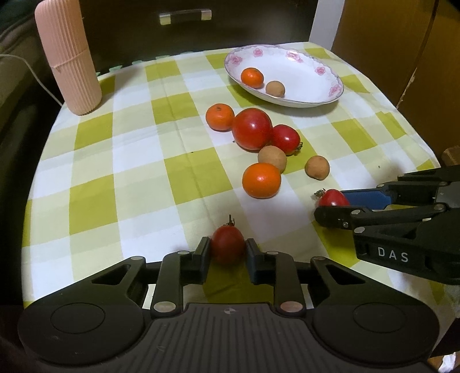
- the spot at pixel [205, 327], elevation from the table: 106 millimetres
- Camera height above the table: 169 millimetres
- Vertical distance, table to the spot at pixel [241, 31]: 46 millimetres
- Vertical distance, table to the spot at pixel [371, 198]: 43 millimetres
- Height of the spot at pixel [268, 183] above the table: 21 millimetres
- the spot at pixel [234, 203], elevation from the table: 0 millimetres
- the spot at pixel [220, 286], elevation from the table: 0 millimetres
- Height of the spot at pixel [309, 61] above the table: 34 millimetres
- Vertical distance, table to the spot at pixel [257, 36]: 35 millimetres
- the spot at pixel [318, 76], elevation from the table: 23 millimetres
